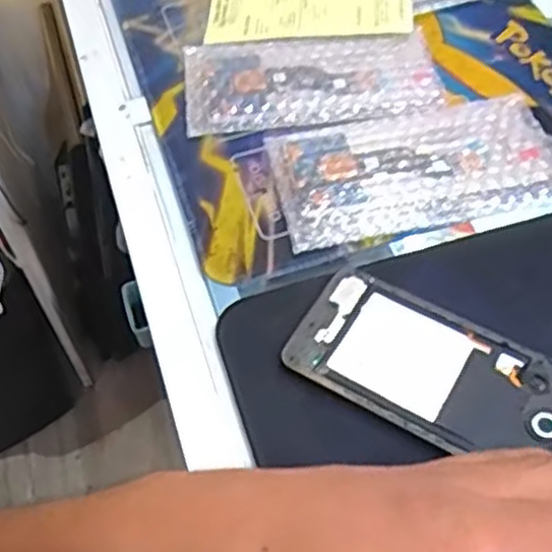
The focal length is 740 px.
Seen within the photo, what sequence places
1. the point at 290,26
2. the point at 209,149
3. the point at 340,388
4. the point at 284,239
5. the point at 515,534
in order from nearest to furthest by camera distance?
1. the point at 515,534
2. the point at 340,388
3. the point at 284,239
4. the point at 209,149
5. the point at 290,26

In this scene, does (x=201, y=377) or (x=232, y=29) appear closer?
(x=201, y=377)

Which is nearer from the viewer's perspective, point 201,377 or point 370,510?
point 370,510

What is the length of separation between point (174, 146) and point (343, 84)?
0.12m

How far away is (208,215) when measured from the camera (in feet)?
1.53

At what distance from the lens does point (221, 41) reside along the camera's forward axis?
557mm

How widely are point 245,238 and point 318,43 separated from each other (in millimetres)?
173

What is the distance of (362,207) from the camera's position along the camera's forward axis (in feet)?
1.49

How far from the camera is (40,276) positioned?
1.28 meters

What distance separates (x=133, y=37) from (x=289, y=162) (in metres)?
0.19

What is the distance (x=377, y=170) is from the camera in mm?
466

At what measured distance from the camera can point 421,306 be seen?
0.42 m

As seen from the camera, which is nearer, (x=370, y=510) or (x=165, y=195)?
(x=370, y=510)

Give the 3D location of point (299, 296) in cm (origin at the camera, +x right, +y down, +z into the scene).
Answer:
(1.3, 1.2, 42.6)

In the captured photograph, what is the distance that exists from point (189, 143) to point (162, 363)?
167mm

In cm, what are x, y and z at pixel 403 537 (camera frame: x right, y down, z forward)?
(3.6, 7.4, 21.1)

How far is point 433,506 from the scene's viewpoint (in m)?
0.21

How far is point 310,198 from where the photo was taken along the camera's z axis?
1.506 ft

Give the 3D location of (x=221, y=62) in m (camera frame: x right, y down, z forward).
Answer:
(-0.039, -0.152, 0.532)

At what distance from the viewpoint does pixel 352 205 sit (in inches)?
17.87

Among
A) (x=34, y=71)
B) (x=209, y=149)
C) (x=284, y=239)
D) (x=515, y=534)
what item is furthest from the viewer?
(x=34, y=71)

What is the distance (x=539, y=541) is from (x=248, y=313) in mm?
239

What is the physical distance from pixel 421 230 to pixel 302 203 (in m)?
0.07
